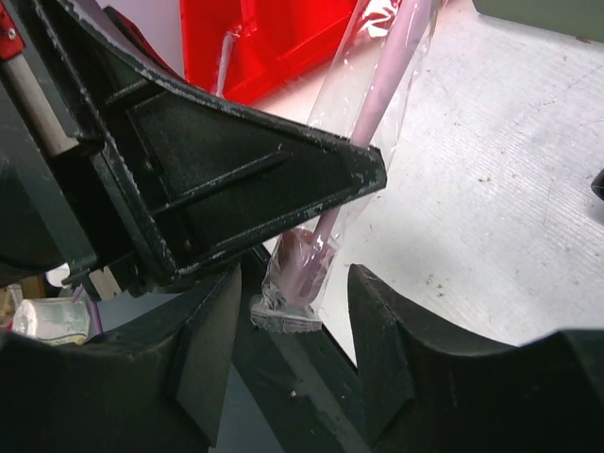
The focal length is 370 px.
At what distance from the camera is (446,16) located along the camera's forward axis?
1.196 ft

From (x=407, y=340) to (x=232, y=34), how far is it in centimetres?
58.0

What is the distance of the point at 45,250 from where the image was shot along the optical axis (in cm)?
13.2

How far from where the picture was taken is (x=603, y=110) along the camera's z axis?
0.28 metres

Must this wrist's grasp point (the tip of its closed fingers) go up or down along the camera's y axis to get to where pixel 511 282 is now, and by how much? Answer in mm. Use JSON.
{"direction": "down", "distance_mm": 29}

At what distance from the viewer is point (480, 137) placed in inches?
13.08

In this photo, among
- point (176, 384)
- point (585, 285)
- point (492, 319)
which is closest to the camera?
point (176, 384)

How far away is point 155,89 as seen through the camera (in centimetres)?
12.2

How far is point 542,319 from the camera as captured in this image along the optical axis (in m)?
0.29

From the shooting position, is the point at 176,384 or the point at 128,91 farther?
the point at 128,91

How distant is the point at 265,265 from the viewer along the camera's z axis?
46.1 centimetres

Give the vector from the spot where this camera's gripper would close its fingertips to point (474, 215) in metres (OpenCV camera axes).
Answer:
(0.157, -0.027, 0.178)

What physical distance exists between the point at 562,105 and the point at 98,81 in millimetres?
334

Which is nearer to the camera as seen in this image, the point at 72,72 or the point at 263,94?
the point at 72,72

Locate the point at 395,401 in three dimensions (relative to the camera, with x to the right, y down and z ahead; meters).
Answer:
(0.020, 0.037, 0.077)

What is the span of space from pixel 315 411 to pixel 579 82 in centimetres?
38.8

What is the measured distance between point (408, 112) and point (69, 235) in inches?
13.52

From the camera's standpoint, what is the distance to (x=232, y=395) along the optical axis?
456mm

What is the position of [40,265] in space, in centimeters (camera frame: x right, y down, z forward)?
(-9.8, 1.5, 13.9)

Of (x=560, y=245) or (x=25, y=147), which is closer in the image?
(x=25, y=147)

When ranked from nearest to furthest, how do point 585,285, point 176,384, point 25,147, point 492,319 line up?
1. point 176,384
2. point 25,147
3. point 585,285
4. point 492,319

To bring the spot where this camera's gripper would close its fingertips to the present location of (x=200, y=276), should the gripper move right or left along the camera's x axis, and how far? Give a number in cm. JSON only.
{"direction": "left", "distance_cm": 3.1}

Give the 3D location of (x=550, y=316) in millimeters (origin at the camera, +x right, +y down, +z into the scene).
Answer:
(194, 71, 284)

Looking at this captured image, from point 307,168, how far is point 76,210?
7.4 centimetres

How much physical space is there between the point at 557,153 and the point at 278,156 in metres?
0.27

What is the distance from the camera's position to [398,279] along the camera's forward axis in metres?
0.36

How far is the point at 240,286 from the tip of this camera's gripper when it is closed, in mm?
22
